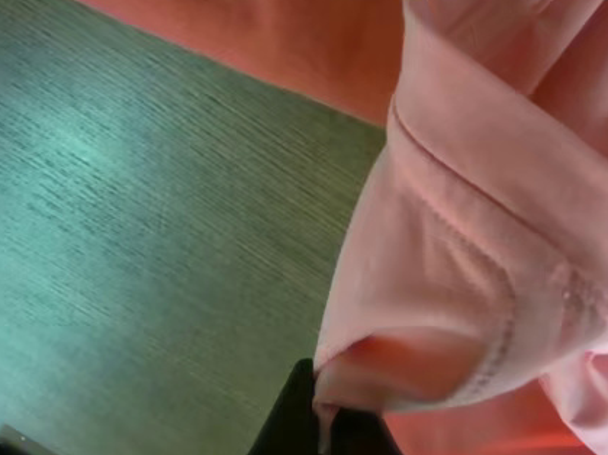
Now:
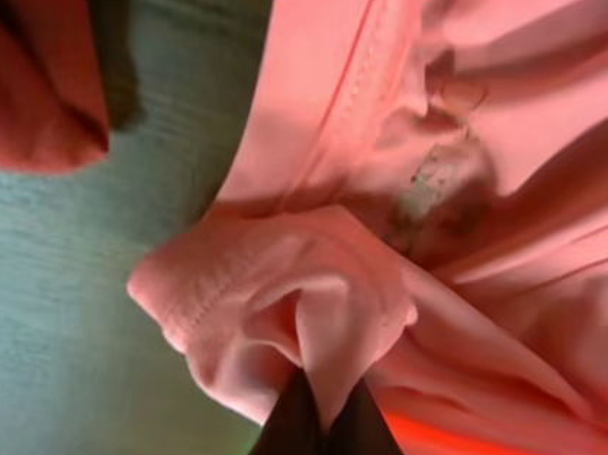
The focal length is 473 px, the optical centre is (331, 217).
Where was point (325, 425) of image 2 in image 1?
on the gripper
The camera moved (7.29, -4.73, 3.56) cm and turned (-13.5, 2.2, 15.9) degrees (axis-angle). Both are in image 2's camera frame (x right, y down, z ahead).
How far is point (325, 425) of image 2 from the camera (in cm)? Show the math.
In image 1: it moves with the camera, so can't triangulate
Estimated depth ≈ 7.3 cm
